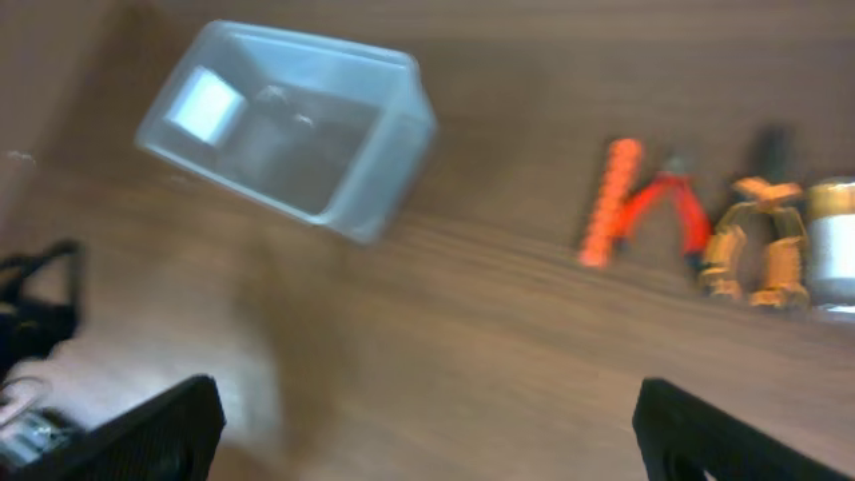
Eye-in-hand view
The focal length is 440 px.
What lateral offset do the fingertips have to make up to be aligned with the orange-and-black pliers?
22.2 cm right, more or less.
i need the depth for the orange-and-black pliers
Approximately 38.7 cm.
